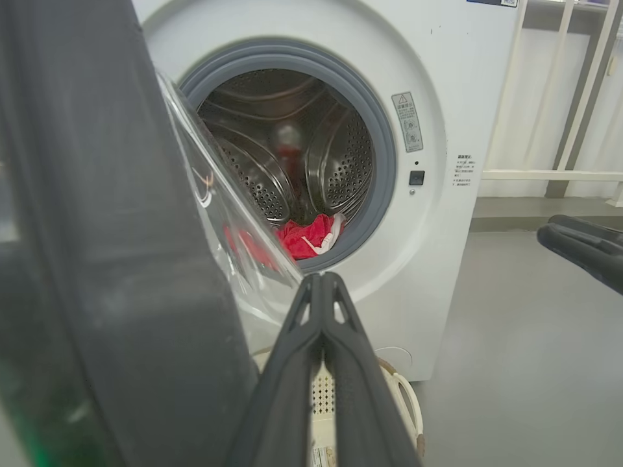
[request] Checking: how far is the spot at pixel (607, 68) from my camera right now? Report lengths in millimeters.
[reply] ~1278 mm
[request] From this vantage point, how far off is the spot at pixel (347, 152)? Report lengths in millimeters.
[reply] ~805 mm
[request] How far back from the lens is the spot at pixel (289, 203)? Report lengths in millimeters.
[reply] ~876 mm
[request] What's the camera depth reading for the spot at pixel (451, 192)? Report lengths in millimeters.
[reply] ~467 mm
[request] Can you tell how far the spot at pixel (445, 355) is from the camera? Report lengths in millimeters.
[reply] ~755 mm
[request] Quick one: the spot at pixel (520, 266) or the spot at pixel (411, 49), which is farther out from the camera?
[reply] the spot at pixel (520, 266)
